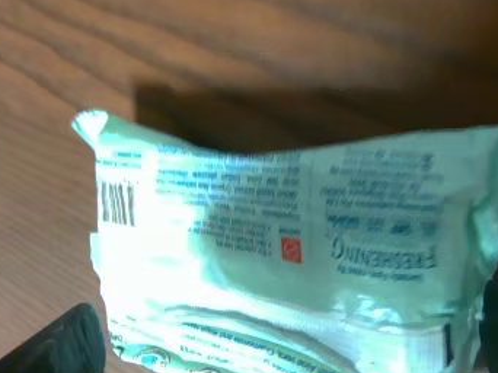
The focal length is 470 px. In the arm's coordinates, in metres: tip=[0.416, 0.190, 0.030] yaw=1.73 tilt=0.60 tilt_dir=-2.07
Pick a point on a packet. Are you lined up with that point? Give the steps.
Packet: at (296, 251)
Where the gripper would land if lowered vertically: (301, 314)
Error right in the picture ≈ -0.001 m
Error up in the picture ≈ 0.014 m
Picture right, in the arm's axes = (cos(yaw), sin(yaw)) = (cos(1.73), sin(1.73)) = (-0.159, 0.987)
Picture up, in the arm's axes = (-sin(yaw), cos(yaw)) = (-0.987, -0.159)
Move = error right * picture right + error up * picture up = -0.001 * (-0.159, 0.987) + 0.014 * (-0.987, -0.159) = (-0.014, -0.003) m
Target = tip + move = (0.416, 0.190) + (-0.014, -0.003) = (0.402, 0.187) m
Length of the move = sqrt((-0.014)^2 + (-0.003)^2) = 0.014 m
Lined up (within 0.02 m)? 0.014 < 0.02, so yes
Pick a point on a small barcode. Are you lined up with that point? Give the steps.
Small barcode: at (118, 204)
Where the gripper would land if lowered vertically: (301, 314)
Error right in the picture ≈ -0.053 m
Error up in the picture ≈ 0.021 m
Picture right, in the arm's axes = (cos(yaw), sin(yaw)) = (cos(1.73), sin(1.73)) = (-0.159, 0.987)
Picture up, in the arm's axes = (-sin(yaw), cos(yaw)) = (-0.987, -0.159)
Move = error right * picture right + error up * picture up = -0.053 * (-0.159, 0.987) + 0.021 * (-0.987, -0.159) = (-0.012, -0.056) m
Target = tip + move = (0.416, 0.190) + (-0.012, -0.056) = (0.404, 0.134) m
Length of the move = sqrt((-0.012)^2 + (-0.056)^2) = 0.057 m
Lined up (within 0.02 m)? 0.057 >= 0.02, so no
